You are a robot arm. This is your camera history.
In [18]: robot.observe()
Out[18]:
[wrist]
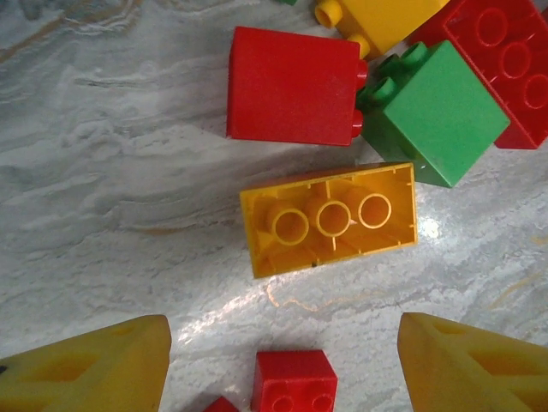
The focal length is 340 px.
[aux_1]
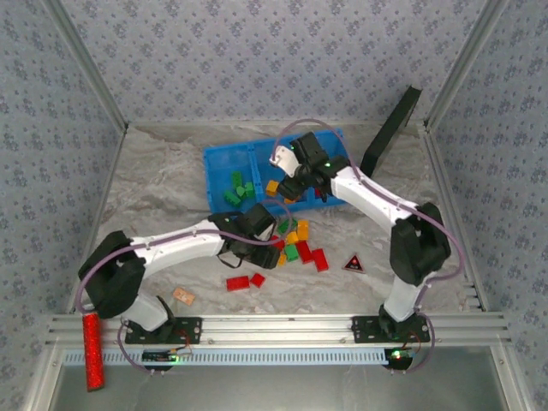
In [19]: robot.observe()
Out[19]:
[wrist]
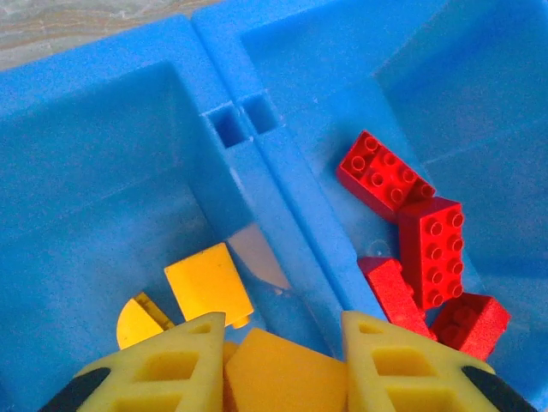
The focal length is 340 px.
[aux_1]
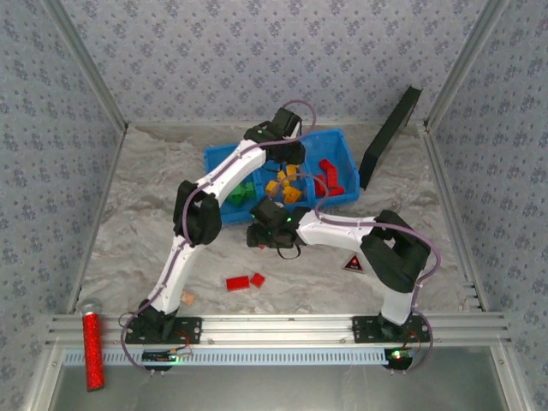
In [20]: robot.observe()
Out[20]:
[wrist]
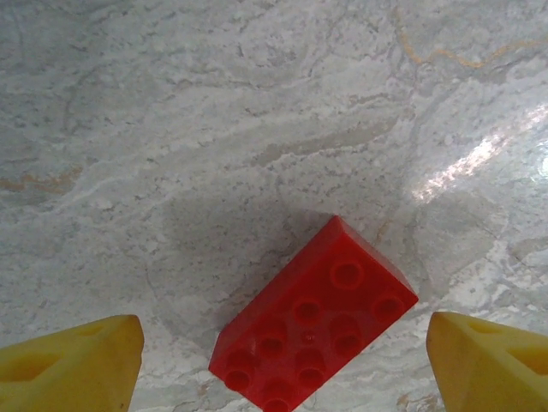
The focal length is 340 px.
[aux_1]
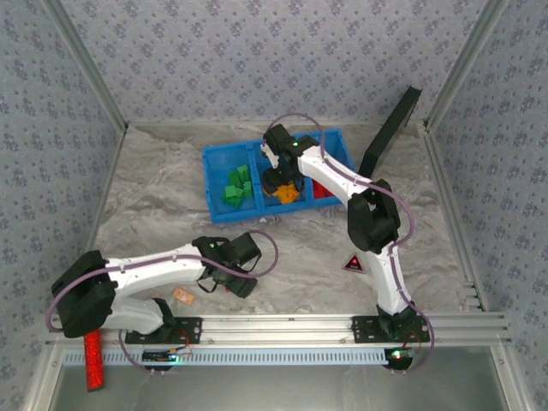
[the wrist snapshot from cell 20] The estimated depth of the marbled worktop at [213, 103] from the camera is 0.105 meters.
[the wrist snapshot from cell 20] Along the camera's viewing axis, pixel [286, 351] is 0.105 meters out.
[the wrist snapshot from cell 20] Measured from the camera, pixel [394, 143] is 0.106 meters away.
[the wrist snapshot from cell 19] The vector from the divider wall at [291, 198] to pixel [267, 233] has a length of 0.012 meters.
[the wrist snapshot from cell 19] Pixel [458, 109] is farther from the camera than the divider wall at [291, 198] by 0.095 meters.
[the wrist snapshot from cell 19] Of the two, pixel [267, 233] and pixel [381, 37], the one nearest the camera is pixel [267, 233].
